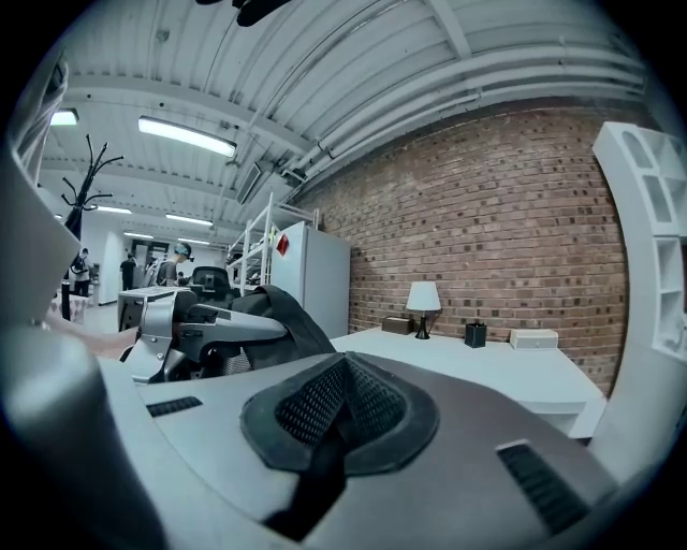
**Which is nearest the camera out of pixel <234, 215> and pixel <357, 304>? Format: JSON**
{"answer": "pixel <357, 304>"}

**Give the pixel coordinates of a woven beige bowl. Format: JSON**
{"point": null}

